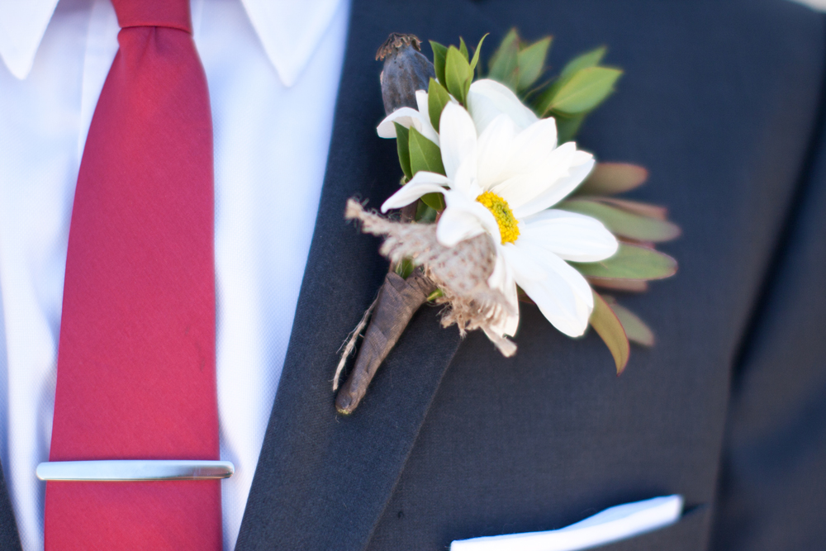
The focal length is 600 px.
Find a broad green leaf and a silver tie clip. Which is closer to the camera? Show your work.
Broad green leaf: at (624, 221), depth: about 19.9 cm
Silver tie clip: at (133, 471), depth: about 17.3 cm
Depths: 17.3 < 19.9
Closer: silver tie clip
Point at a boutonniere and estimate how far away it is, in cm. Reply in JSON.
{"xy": [501, 205], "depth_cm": 16.2}
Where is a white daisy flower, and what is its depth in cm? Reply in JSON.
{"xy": [513, 201], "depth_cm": 16.5}
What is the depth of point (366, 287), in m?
0.19
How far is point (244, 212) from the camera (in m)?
0.20
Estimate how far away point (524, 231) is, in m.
0.17
